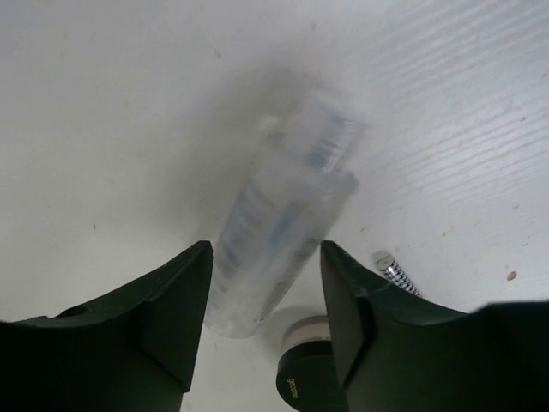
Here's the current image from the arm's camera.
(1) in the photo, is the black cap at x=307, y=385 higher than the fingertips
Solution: no
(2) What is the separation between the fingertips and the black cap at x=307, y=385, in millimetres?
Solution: 97 millimeters
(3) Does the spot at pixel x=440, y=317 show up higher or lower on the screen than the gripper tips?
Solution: lower
